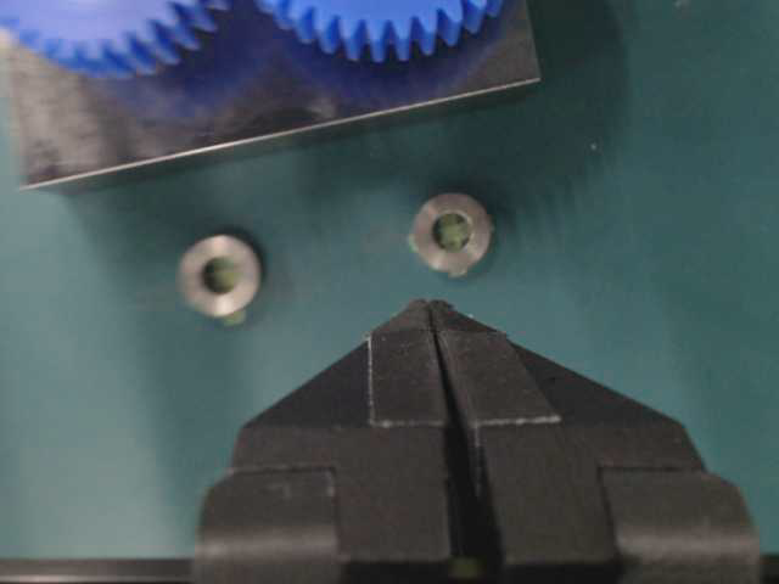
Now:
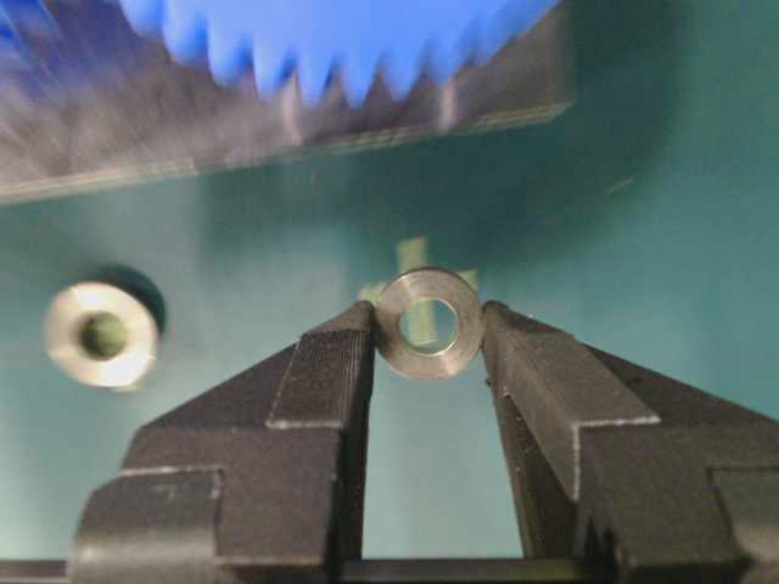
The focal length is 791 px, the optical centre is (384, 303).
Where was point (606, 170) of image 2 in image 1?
[585, 135]
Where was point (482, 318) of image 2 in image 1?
moved
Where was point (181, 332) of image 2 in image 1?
[278, 274]
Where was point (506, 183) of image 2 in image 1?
[512, 148]
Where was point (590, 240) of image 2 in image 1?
[579, 188]
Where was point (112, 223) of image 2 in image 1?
[228, 193]
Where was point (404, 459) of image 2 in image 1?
hidden
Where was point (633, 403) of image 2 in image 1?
on the gripper
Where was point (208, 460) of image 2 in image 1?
on the gripper
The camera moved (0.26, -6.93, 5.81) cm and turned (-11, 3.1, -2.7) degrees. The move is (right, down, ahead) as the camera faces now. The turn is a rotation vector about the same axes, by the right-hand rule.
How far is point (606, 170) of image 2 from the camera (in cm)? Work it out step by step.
Match in image 1: (585, 135)
Lens distortion: small
Without the rotation = (585, 135) rotated by (11, -3.1, 2.7) degrees = (562, -20)
Parallax in y = -20 − 170 = -190 px
Pixels from centre = -20 − 303 = -323 px
Depth = (focal length × move down − pixels from centre × move ahead) / parallax = (791 × (-6.93) − (-323) × 5.81) / (-190) = (-5481.63 − (-1876.63)) / (-190) = -3605 / (-190) = 19.0 cm
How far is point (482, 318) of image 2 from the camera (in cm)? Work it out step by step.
Match in image 1: it moved, so can't triangulate
Estimated depth ≈ 15.2 cm
